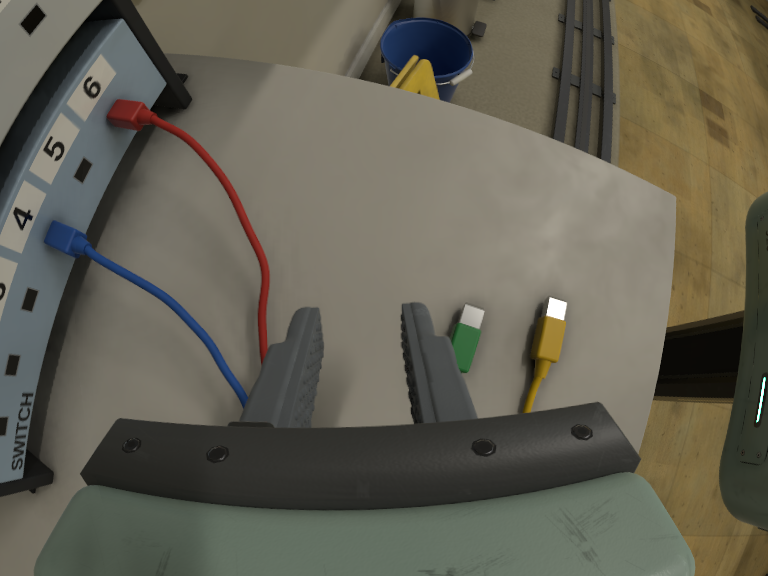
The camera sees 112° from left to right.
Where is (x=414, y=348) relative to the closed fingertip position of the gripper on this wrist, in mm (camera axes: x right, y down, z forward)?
(19, 4, -37)

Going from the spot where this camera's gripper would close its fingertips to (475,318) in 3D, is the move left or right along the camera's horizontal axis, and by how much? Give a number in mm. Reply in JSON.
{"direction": "right", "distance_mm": 61}

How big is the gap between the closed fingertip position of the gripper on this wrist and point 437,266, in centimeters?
8.8

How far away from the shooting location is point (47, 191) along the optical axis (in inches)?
6.28

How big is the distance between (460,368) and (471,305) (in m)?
0.04

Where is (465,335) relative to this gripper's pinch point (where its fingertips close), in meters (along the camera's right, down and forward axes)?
(0.054, 0.010, 0.050)

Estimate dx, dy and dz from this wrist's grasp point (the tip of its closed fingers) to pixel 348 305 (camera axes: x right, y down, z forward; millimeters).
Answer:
(-11, -6, 67)

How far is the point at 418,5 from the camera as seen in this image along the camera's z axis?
3.959 feet

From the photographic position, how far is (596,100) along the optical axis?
1.29 m

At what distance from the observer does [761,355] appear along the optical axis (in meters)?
0.21

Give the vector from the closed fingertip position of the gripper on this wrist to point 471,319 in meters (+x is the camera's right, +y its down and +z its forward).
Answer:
(0.059, 0.002, 0.055)

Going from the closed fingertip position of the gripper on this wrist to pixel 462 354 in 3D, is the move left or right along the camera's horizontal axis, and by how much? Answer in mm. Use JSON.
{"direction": "right", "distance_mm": 52}

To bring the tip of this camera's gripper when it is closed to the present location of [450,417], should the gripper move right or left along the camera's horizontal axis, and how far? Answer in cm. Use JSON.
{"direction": "right", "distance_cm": 2.6}

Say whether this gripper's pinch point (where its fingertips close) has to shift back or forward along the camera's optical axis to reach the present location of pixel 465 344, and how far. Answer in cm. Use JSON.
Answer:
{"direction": "forward", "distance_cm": 4.9}

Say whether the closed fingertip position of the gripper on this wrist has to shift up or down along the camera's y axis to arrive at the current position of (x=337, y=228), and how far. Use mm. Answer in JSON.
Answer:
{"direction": "up", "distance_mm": 52}

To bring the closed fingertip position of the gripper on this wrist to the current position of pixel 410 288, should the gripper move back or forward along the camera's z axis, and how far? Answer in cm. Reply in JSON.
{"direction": "forward", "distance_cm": 6.9}

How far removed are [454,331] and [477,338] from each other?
0.53 inches

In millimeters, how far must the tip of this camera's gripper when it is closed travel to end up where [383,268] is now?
77

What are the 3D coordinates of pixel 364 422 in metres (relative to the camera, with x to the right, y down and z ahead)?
(-0.011, 0.077, 0.216)

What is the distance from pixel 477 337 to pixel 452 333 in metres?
0.01
